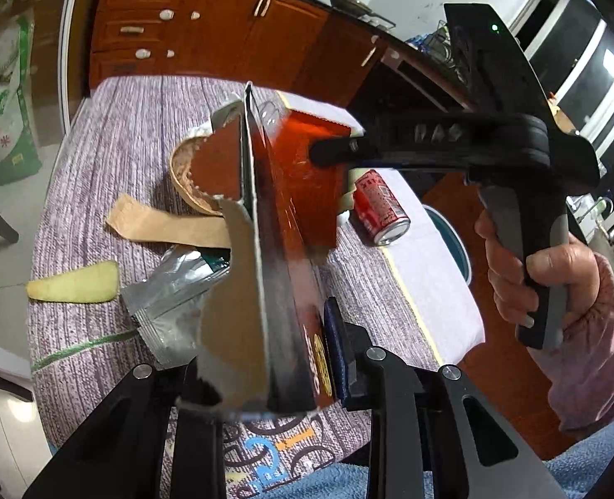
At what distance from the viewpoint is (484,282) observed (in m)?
0.740

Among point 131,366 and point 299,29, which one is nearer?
point 131,366

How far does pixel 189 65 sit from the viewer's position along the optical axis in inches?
38.35

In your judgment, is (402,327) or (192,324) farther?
(402,327)

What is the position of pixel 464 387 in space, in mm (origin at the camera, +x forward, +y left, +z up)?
(57, -47, -41)

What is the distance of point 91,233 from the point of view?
0.164 metres

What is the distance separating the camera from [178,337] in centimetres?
14.7

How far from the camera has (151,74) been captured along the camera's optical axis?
89.7 cm

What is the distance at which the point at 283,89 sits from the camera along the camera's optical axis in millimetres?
1399

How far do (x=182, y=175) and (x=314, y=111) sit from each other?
0.381 m

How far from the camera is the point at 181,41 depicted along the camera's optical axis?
2.711ft

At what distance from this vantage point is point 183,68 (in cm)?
97.0

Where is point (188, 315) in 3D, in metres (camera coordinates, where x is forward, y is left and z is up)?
(0.156, 0.079, -0.045)

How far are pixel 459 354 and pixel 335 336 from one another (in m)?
0.318

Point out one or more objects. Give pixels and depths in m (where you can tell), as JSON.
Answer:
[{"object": "torn orange-brown snack box", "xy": [278, 206]}, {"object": "pale yellow peel strip", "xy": [74, 283]}, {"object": "red can", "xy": [381, 208], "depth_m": 0.301}, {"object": "crumpled silver foil packet", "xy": [170, 301], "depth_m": 0.153}, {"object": "round brown lid", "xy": [186, 181]}, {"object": "tan paper strip", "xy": [165, 227], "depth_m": 0.181}]

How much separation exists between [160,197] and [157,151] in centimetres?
7.6

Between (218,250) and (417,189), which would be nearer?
(218,250)

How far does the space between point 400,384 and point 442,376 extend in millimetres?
15
